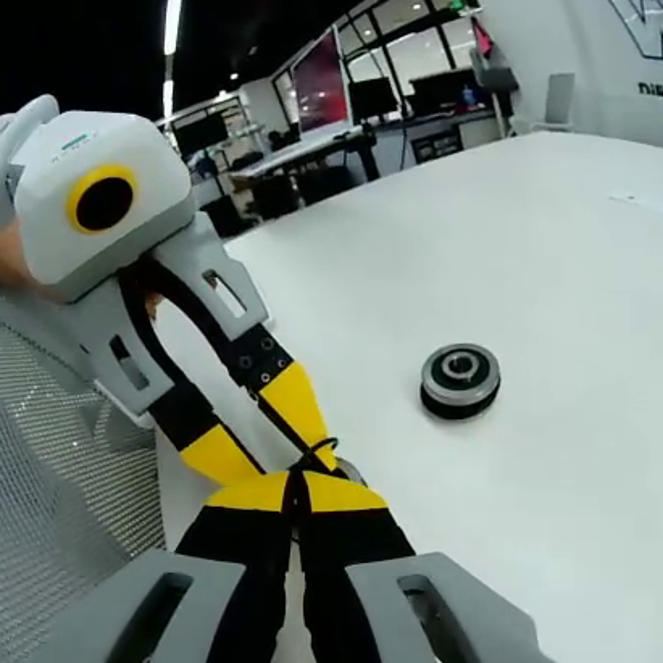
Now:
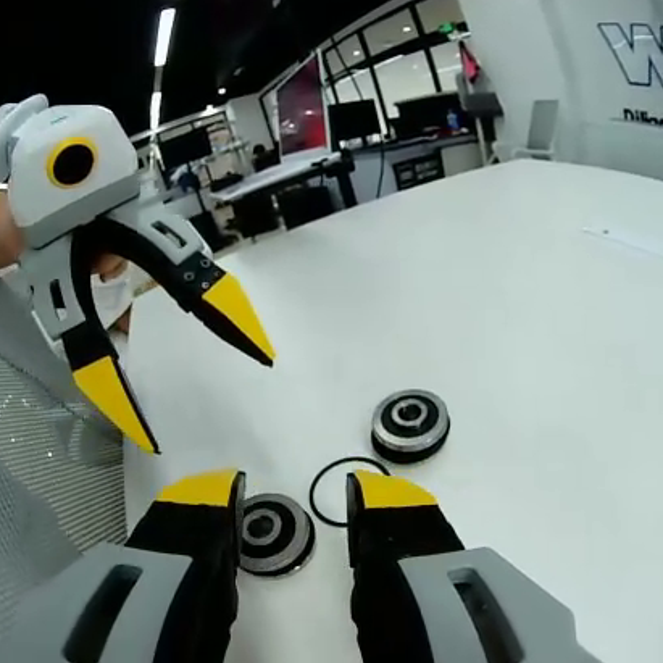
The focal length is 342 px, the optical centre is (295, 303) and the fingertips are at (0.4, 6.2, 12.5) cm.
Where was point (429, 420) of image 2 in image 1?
[481, 373]
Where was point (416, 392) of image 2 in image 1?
[466, 346]
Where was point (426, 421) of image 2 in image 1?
[477, 374]
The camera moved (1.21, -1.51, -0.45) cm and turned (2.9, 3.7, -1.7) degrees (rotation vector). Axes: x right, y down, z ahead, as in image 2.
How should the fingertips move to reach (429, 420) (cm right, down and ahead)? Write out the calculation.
Match in image 1: (481, 373)
Lens distortion: too large to triangulate
Depth: about 16.0 cm
Right of the camera: about 7.0 cm
Down from the camera: about 6.0 cm
Offset = (right, down, depth) - fingertips = (7.0, 6.0, 16.0) - (0.4, 6.2, 12.5) = (6.6, -0.2, 3.5) cm
Would the fingertips close on that exact spot? no
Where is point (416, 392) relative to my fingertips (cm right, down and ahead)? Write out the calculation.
Match in image 1: (466, 346)
Lens distortion: too large to triangulate
Depth: about 18.1 cm
Right of the camera: about 6.9 cm
Down from the camera: about 5.1 cm
Offset = (right, down, depth) - fingertips = (6.9, 5.1, 18.1) - (0.4, 6.2, 12.5) = (6.5, -1.1, 5.6) cm
Would the fingertips close on that exact spot? no
